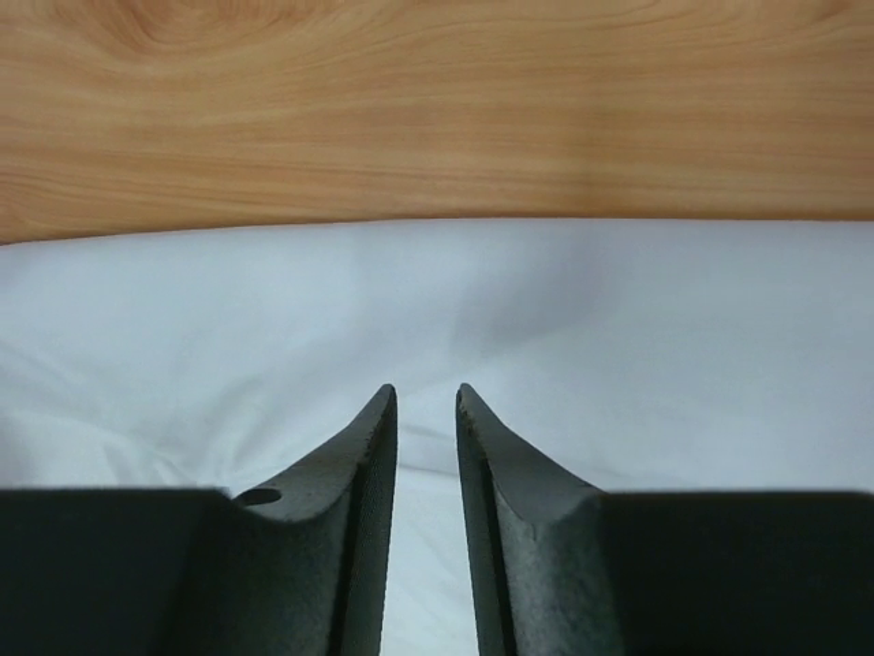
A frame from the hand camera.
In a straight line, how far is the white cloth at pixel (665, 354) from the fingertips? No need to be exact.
Approximately 8 centimeters.
